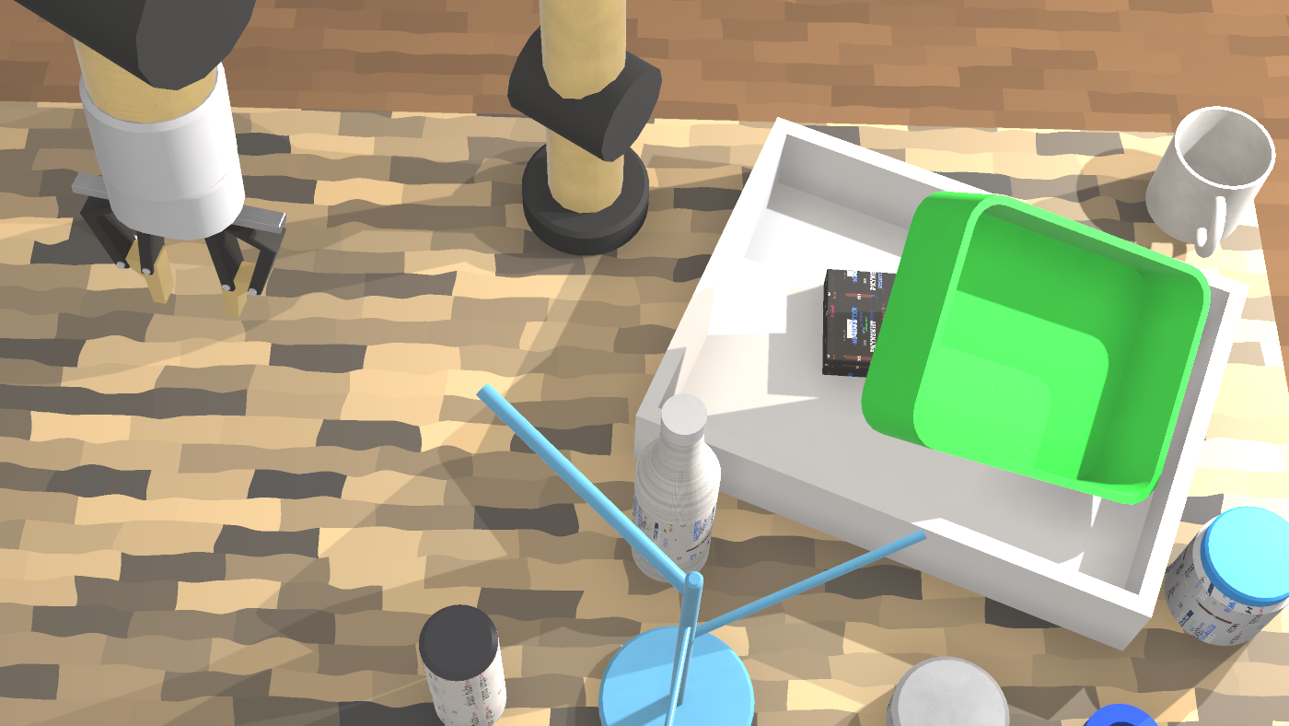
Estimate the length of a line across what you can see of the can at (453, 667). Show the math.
Real size: about 5.0 cm
Opposite edges: (426, 672), (500, 661)
Apparent size = sqrt((500 - 426)^2 + (672 - 661)^2) = 75 px
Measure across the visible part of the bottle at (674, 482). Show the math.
Real size: about 5.8 cm
Opposite edges: (636, 476), (718, 489)
Apparent size = sqrt((718 - 636)^2 + (489 - 476)^2) = 83 px
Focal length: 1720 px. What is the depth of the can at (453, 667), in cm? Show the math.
Depth = focal length * real size / apparent size = 1720 * 5.0 / 75 = 114.7 cm
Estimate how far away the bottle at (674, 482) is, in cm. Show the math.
Depth = focal length * real size / apparent size = 1720 * 5.8 / 83 = 120.2 cm
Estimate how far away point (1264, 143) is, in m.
1.420
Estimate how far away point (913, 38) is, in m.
2.646
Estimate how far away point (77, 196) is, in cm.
145.6
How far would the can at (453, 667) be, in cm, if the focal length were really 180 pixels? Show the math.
Depth = focal length * real size / apparent size = 180 * 5.0 / 75 = 12.0 cm
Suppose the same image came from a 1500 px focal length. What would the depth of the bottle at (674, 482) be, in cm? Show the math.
Depth = focal length * real size / apparent size = 1500 * 5.8 / 83 = 104.8 cm
